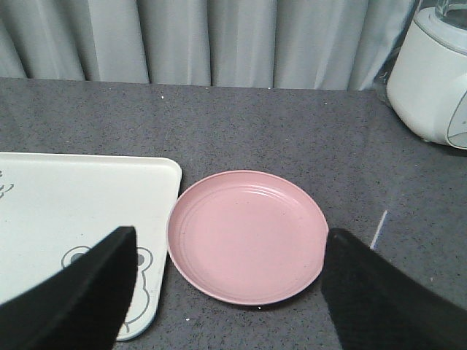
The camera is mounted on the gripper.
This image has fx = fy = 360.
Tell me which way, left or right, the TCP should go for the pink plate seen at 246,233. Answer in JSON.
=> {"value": "right"}
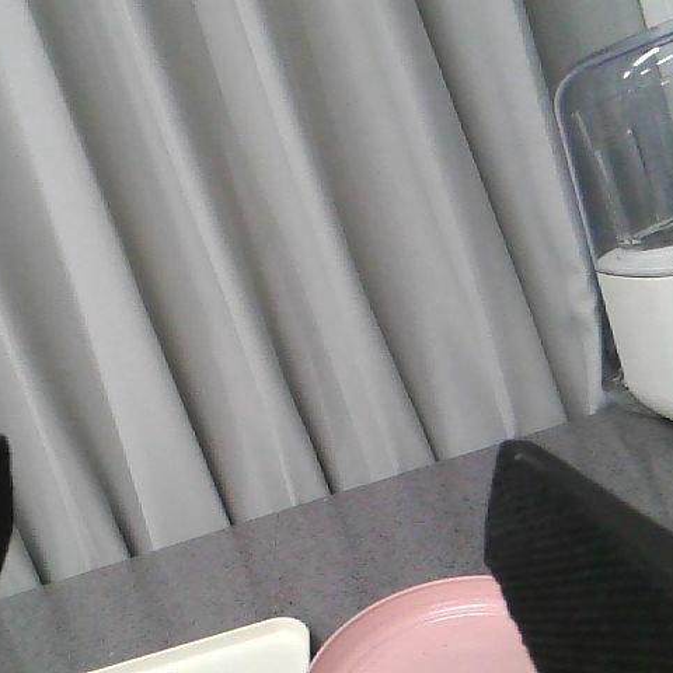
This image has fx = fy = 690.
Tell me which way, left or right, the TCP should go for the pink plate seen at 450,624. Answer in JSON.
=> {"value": "right"}
